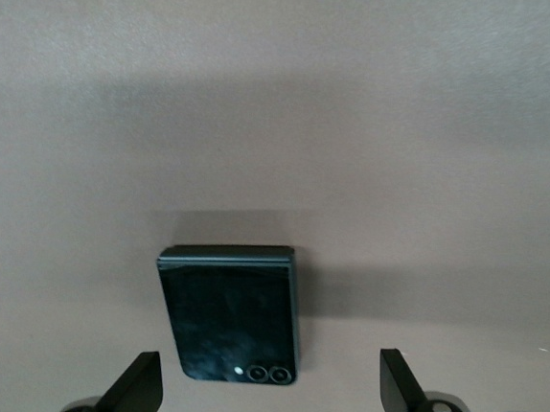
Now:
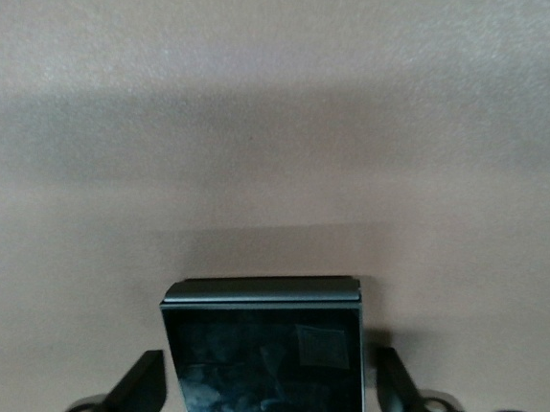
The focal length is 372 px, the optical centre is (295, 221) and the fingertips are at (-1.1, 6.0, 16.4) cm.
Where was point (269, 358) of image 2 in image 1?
[230, 300]
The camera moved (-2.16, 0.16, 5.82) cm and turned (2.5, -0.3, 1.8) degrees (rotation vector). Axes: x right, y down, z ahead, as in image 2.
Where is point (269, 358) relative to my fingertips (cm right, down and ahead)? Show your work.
Same point in image 1: (230, 300)
Lens distortion: small
Without the rotation = (230, 300) rotated by (-2.5, 0.3, -1.8) degrees = (234, 319)
Parallax in y = 319 − 358 = -39 px
Pixels from centre = 319 − 221 = 98 px
Depth = (focal length × move down − pixels from centre × move ahead) / parallax = (372 × 0.16 − 98 × 5.82) / (-39) = (59.52 − 570.36) / (-39) = -510.84 / (-39) = 13.1 cm
Right of the camera = (x − centre x) × depth / focal length = (269 − 295) × 13.1 / 372 = -0.9 cm
Down from the camera = (y − centre y) × depth / focal length = (358 − 221) × 13.1 / 372 = 4.8 cm
From the fingertips = (right, down, depth) − fingertips = (-0.9, 4.8, 13.1) − (-1.1, 6.0, 16.4) = (0.2, -1.2, -3.3) cm
Is that point where the fingertips would close? maybe
